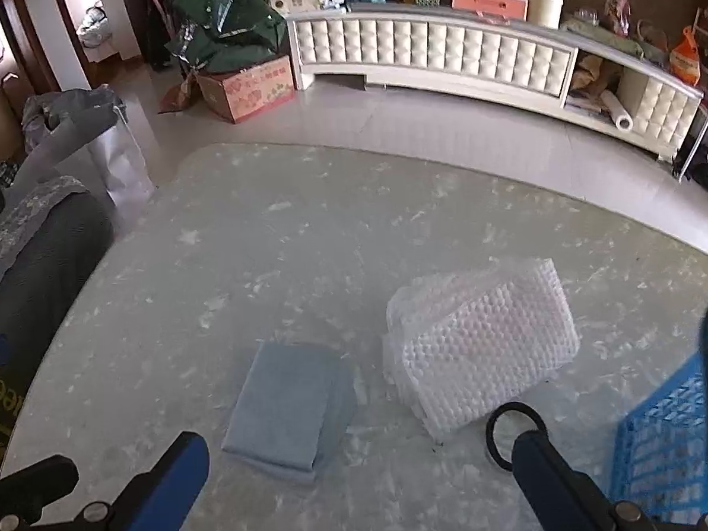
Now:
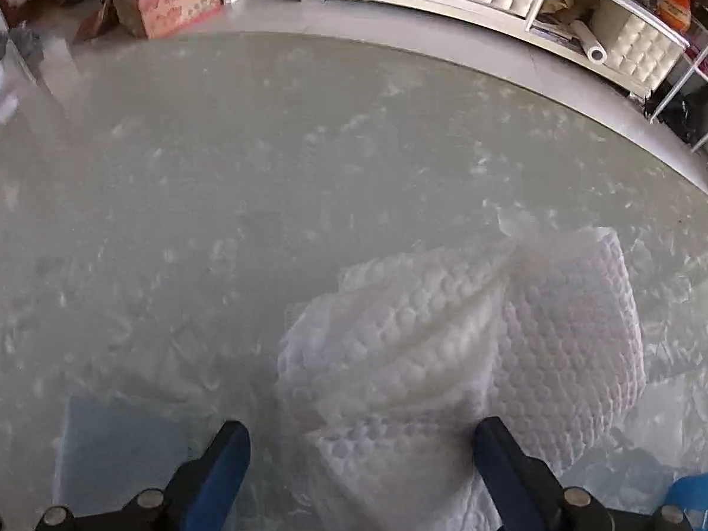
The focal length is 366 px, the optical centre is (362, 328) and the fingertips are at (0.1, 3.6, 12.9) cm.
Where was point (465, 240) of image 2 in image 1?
[473, 267]
